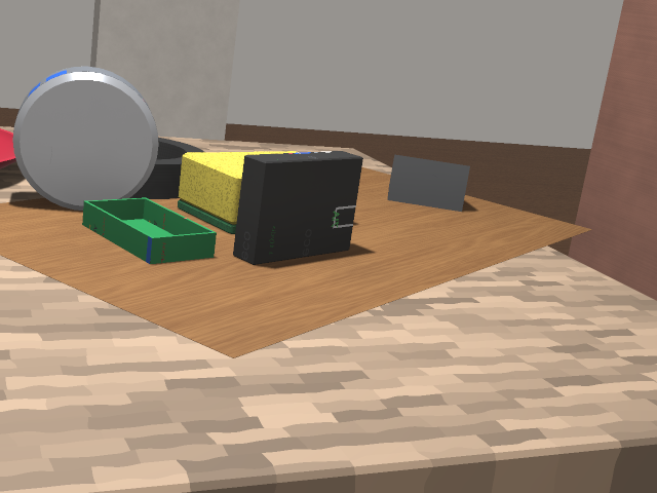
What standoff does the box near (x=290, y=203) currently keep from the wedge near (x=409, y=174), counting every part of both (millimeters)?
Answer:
152
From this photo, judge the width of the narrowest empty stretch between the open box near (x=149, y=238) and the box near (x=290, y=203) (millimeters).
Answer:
12
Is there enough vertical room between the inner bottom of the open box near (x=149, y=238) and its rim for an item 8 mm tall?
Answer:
Yes.
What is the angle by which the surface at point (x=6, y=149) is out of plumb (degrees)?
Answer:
57
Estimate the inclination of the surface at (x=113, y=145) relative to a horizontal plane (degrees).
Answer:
90
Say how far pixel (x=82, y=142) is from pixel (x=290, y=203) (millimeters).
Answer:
136
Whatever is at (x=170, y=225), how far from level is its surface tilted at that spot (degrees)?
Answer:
89
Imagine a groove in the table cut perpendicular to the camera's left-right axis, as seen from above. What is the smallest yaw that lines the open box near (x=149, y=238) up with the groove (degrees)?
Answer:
44
